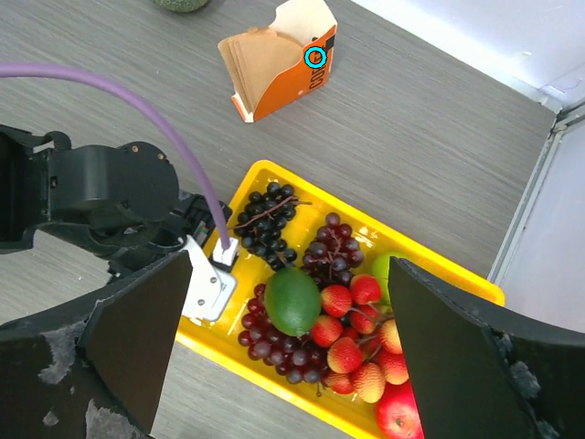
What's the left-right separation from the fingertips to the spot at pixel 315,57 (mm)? From here, 29 mm right.
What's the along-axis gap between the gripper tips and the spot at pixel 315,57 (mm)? The spot at pixel 315,57 is 374 mm ahead.
